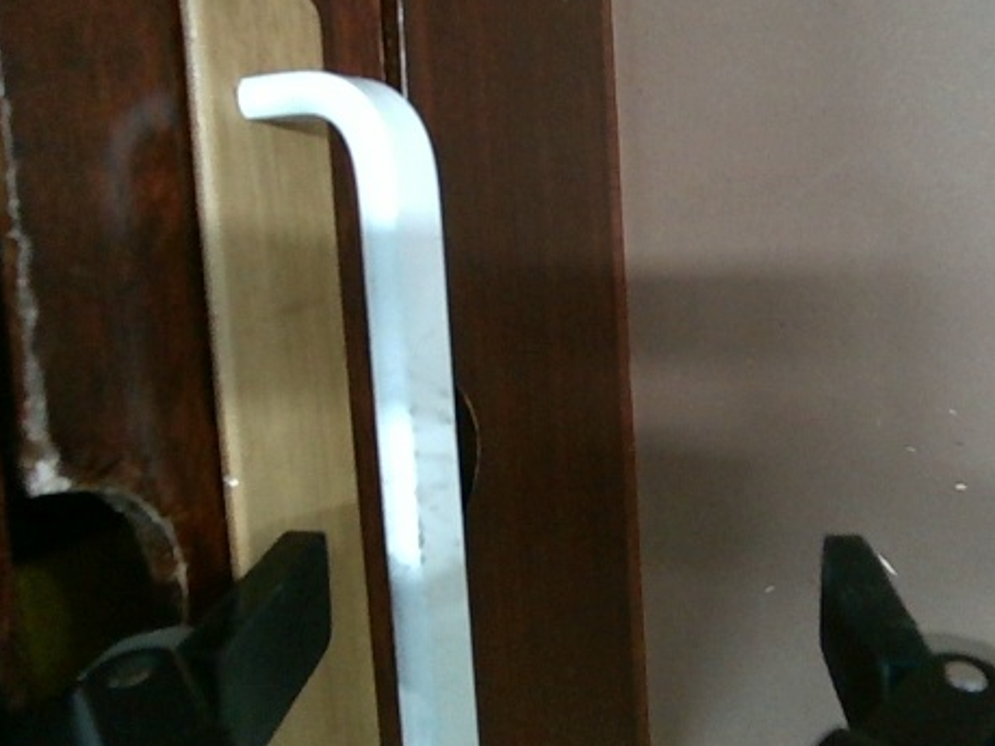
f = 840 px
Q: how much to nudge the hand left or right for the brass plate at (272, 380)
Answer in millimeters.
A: left: 53 millimeters
